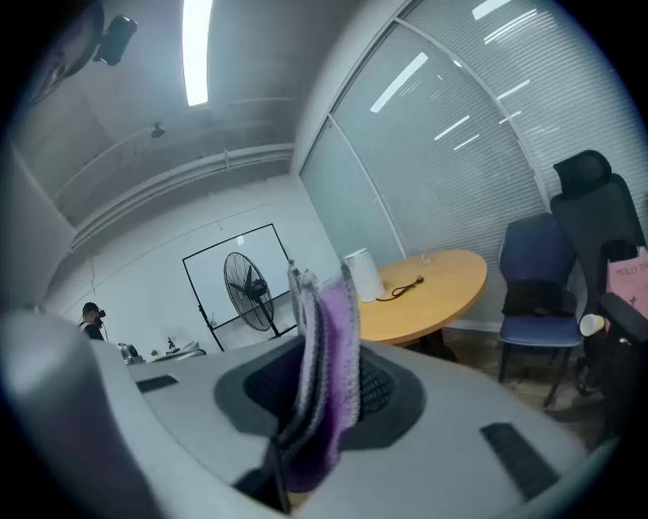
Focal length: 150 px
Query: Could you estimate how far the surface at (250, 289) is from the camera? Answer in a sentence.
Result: From where the picture was taken, the surface at (250, 289) is about 51.8 inches away.
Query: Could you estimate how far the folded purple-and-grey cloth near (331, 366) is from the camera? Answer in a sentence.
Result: From where the picture was taken, the folded purple-and-grey cloth near (331, 366) is about 3.0 inches away.
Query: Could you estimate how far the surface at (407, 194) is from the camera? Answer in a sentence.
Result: From where the picture was taken, the surface at (407, 194) is about 41.3 inches away.
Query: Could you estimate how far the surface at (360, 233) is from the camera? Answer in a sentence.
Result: From where the picture was taken, the surface at (360, 233) is about 65.8 inches away.
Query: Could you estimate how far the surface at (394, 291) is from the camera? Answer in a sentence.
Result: From where the picture was taken, the surface at (394, 291) is about 28.7 inches away.
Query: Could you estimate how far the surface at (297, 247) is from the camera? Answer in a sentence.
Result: From where the picture was taken, the surface at (297, 247) is about 89.4 inches away.
